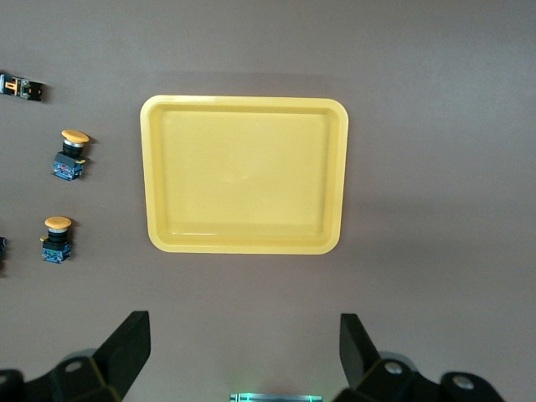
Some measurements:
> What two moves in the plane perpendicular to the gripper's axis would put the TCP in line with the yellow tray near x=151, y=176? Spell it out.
left: eighteen centimetres, then up: six centimetres
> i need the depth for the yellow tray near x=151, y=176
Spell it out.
fifty-four centimetres
